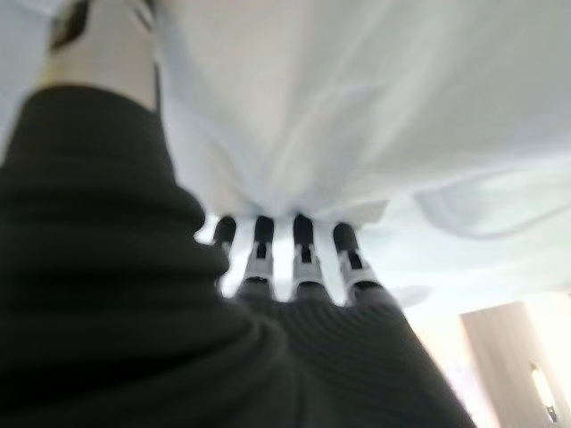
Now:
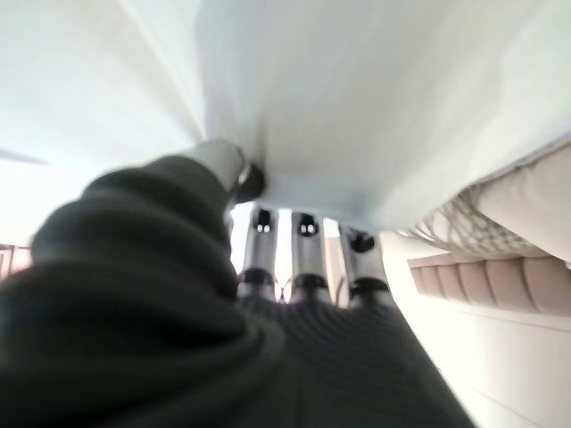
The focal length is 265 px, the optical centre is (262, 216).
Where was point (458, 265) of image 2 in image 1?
out of view
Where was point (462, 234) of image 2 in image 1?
out of view
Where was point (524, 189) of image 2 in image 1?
out of view
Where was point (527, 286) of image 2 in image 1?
out of view
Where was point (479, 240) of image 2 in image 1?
out of view
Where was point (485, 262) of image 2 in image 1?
out of view
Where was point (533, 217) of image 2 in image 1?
out of view
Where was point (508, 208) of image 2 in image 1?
out of view
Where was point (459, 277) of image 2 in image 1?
out of view
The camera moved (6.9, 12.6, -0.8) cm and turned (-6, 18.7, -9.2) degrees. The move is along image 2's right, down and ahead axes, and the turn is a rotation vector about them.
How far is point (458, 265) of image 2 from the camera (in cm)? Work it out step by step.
In image 1: out of view, so can't triangulate
Estimated depth ≈ 127.9 cm
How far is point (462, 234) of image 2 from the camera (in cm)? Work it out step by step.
In image 1: out of view, so can't triangulate
Estimated depth ≈ 80.2 cm
